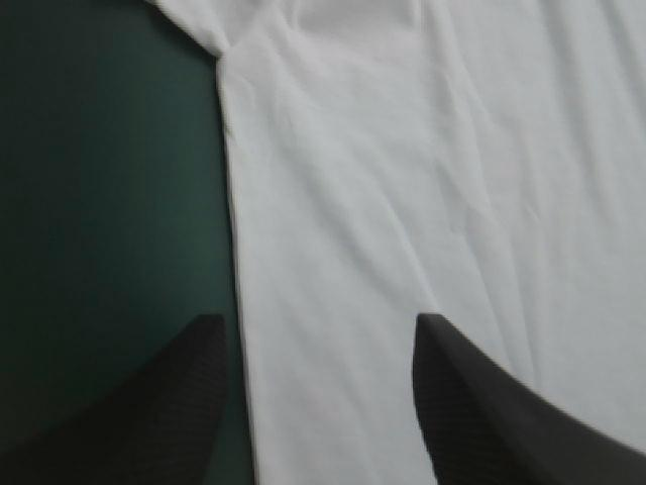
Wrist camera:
deeper object, the spot at column 329, row 98 vs the spot at column 148, row 270: spot at column 329, row 98
farthest of the spot at column 190, row 101 and the spot at column 423, row 82: spot at column 423, row 82
the spot at column 257, row 20 distance from viewpoint (cm): 22.8
the spot at column 202, row 83 z-depth (cm): 21.9
depth to the spot at column 271, row 398 (cm): 20.6
distance the spot at column 202, row 83 to the spot at column 271, row 398 (cm): 13.7
